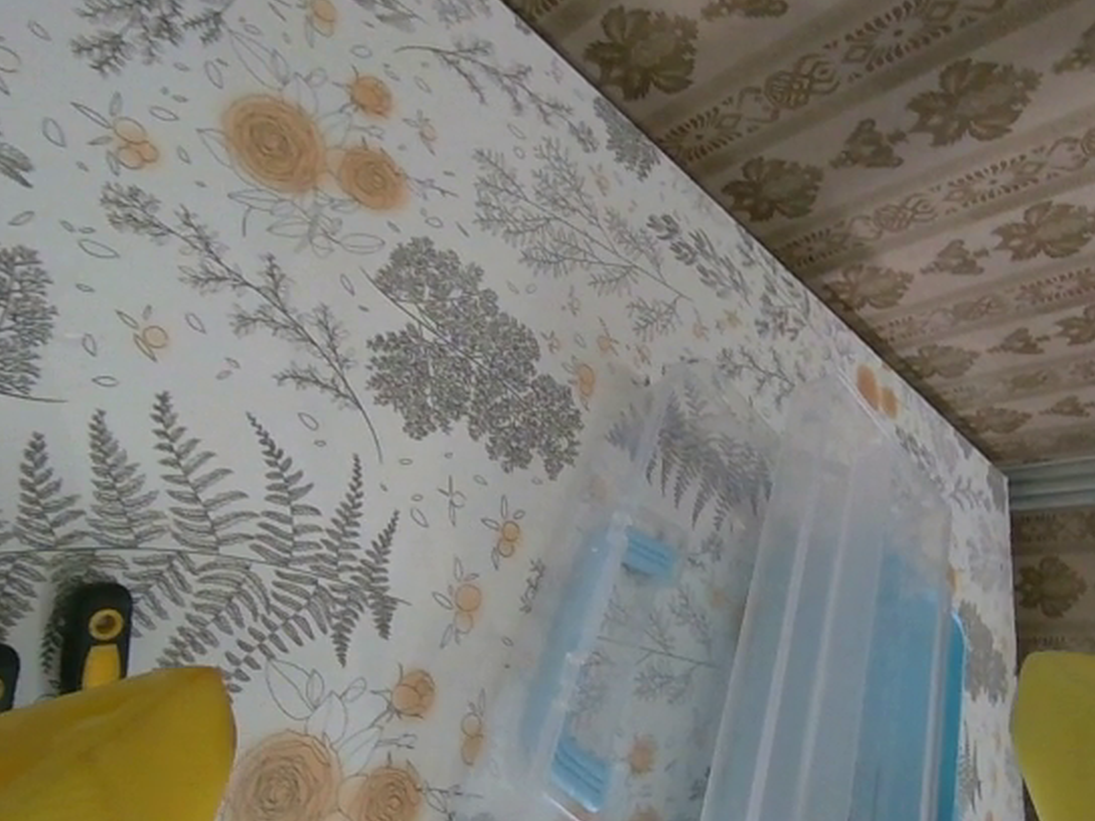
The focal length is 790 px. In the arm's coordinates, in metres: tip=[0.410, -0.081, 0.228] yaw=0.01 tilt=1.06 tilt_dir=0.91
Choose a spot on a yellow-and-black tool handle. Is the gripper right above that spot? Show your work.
Yellow-and-black tool handle: at (97, 616)
Going straight down, the gripper lands at: (98, 677)
Gap right in the picture ≈ -0.007 m
Gap up in the picture ≈ 0.016 m
Picture right, in the arm's axes = (cos(yaw), sin(yaw)) = (cos(0.01), sin(0.01)) = (1.000, 0.010)
Picture up, in the arm's axes = (-sin(yaw), cos(yaw)) = (-0.010, 1.000)
Move = gap right × picture right + gap up × picture up = -0.007 × (1.000, 0.010) + 0.016 × (-0.010, 1.000) = (-0.007, 0.016) m
Target = tip + move = (0.410, -0.081) + (-0.007, 0.016) = (0.403, -0.065) m
Distance to move = √((-0.007)² + 0.016²) = 0.017 m
Lined up (within 0.02 m)? 0.017 < 0.02, so yes
